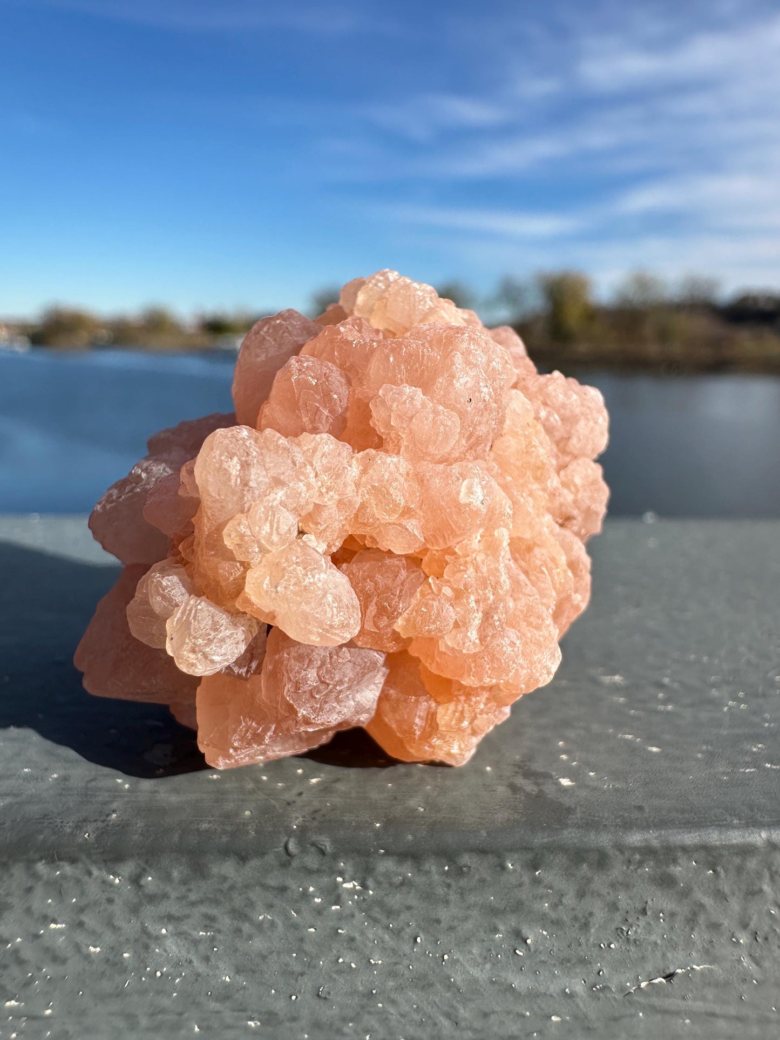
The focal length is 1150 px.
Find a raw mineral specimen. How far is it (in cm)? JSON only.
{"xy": [354, 537], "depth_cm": 13.5}
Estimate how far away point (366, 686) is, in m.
0.135
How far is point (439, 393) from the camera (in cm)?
13.1
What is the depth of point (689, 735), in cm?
15.6
